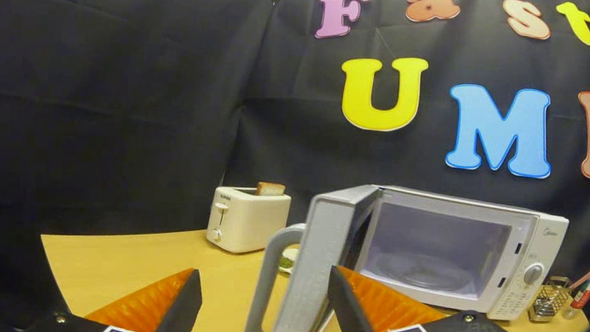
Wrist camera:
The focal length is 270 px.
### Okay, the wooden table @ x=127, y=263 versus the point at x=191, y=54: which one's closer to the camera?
The wooden table @ x=127, y=263.

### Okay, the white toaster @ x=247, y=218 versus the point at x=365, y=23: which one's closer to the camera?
The white toaster @ x=247, y=218.

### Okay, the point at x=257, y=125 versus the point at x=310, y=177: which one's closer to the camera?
The point at x=310, y=177.

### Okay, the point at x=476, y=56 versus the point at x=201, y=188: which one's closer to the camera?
The point at x=476, y=56.

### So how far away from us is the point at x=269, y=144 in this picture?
1090mm.

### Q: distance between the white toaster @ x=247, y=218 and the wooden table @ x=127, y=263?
297mm.

